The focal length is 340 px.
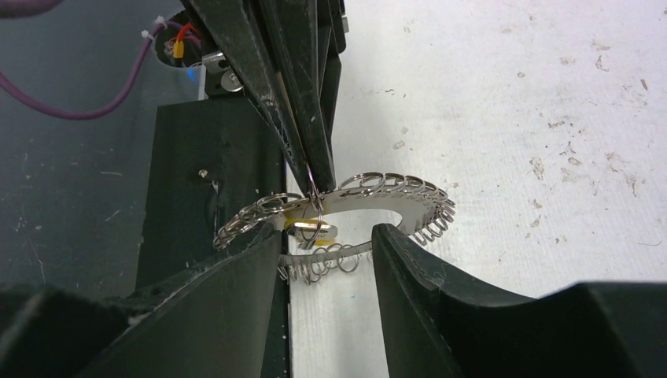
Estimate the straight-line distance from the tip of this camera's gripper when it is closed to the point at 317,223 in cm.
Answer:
1.9

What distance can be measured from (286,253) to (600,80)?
0.340 meters

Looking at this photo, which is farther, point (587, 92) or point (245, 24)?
point (587, 92)

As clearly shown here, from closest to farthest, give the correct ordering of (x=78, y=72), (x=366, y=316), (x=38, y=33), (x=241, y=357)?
1. (x=241, y=357)
2. (x=366, y=316)
3. (x=78, y=72)
4. (x=38, y=33)

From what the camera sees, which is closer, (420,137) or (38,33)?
(420,137)

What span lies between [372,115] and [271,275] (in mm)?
233

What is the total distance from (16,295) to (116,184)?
35.6 centimetres

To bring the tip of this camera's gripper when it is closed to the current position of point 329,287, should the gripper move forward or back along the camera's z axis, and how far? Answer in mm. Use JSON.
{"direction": "forward", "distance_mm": 133}

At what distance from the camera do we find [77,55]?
41.1 centimetres

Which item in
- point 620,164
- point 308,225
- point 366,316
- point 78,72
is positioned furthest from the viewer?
point 78,72

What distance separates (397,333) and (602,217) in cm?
27.4

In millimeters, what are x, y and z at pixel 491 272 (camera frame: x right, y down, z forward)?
(129, 67, 273)

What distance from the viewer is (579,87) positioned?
0.325 meters

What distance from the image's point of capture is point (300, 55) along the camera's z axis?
129mm

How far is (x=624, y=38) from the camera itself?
13.39 inches

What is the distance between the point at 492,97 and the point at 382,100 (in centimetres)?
10.7

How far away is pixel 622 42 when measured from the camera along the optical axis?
33.9 cm

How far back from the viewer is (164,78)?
15.09 inches

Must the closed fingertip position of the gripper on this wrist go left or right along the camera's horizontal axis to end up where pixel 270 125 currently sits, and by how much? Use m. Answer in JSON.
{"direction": "left", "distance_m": 0.022}

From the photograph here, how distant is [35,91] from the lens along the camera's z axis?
39.7 cm

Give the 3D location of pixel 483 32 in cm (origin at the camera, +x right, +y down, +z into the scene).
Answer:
(16.2, -16.6, 36.1)

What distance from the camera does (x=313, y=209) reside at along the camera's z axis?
0.157m

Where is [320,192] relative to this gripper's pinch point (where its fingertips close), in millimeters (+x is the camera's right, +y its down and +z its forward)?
(-2, -16, 2)

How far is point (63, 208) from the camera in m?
0.336

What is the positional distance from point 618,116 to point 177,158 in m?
0.422

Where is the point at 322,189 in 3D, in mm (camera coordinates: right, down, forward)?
(-4, 0, 151)

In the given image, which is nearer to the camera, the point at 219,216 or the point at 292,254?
the point at 292,254
